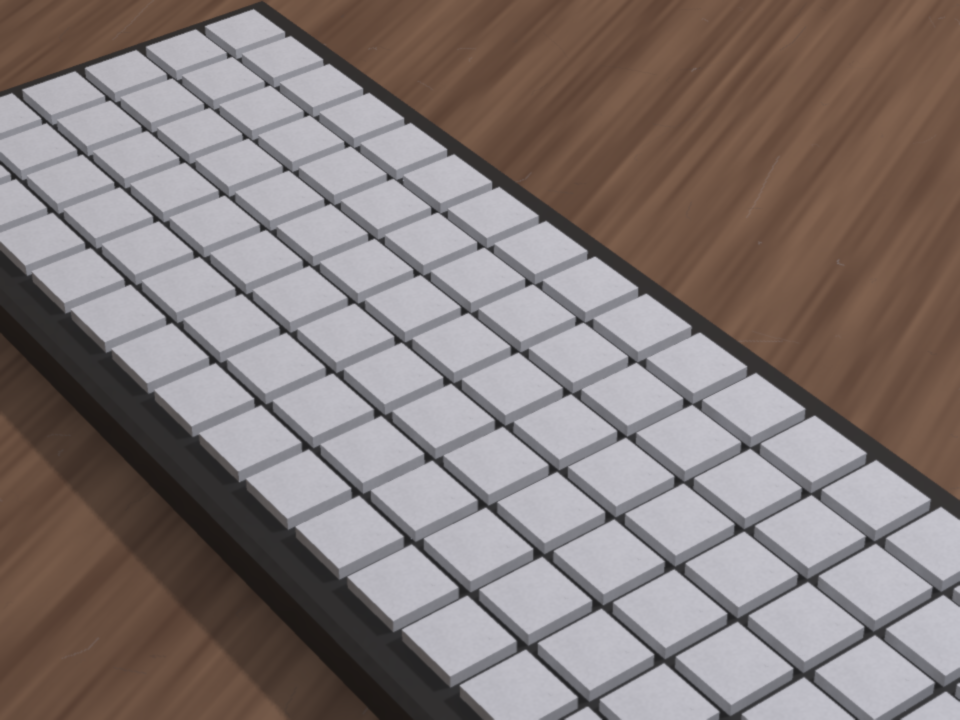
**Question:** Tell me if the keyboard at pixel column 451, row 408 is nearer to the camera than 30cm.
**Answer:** no

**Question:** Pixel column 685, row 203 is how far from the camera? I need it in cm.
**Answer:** The depth is 60.2cm.

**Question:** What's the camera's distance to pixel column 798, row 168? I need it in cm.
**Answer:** The depth is 61.6cm.

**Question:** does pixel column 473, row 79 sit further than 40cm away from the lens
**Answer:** yes

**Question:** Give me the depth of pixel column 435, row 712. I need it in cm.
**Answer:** Estimated at 43.9cm.

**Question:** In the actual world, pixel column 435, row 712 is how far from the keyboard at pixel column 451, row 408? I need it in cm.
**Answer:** Best guess: 8.9cm.

